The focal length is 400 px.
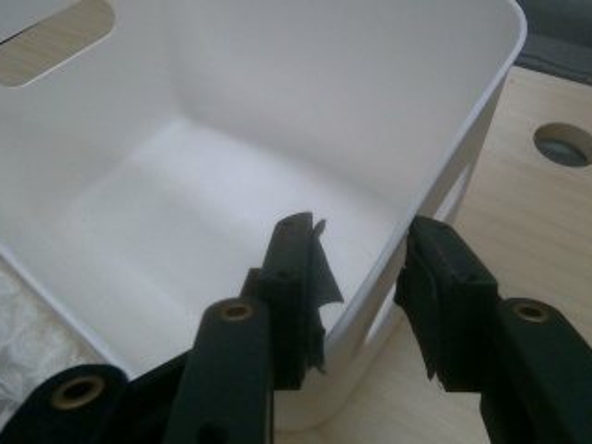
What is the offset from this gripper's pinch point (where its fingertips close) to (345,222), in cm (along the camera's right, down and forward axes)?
(1.6, -0.6, 15.4)

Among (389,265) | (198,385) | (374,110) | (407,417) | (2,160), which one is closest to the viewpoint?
(198,385)

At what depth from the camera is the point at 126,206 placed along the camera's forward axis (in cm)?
29.4

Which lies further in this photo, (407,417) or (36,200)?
(36,200)

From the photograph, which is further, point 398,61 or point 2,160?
point 2,160

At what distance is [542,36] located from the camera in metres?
1.390

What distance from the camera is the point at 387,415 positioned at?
207 millimetres

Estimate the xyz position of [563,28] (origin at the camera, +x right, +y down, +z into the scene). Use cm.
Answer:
(98.7, -71.5, 140.4)

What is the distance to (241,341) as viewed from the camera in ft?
0.201

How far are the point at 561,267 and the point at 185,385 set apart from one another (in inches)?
10.37

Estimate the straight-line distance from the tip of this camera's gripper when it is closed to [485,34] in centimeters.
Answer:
12.8

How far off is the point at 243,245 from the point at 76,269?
0.334 feet

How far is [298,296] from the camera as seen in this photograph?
0.239 feet

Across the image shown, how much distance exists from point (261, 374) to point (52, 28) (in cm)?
53.3

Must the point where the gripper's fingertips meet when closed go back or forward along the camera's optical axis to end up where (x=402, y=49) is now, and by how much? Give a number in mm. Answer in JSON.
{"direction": "forward", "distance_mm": 94}

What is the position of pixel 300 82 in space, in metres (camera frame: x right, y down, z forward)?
(0.004, -0.092, 0.265)

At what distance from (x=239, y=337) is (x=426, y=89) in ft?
0.619

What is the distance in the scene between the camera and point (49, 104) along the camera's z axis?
0.277 metres

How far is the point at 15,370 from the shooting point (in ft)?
0.758

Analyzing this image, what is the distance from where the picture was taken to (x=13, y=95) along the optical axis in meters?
0.266

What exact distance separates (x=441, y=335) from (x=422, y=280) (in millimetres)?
13

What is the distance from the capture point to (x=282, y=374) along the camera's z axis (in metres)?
0.076

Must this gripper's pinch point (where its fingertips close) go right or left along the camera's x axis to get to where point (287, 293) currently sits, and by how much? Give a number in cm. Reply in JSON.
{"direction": "left", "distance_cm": 1.8}

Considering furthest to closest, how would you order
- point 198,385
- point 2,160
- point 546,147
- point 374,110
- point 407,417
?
point 546,147, point 2,160, point 374,110, point 407,417, point 198,385

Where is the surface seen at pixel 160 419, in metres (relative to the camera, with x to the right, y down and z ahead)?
(-0.020, 0.030, 0.062)

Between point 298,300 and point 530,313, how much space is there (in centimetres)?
4.0

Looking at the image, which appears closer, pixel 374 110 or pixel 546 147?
pixel 374 110
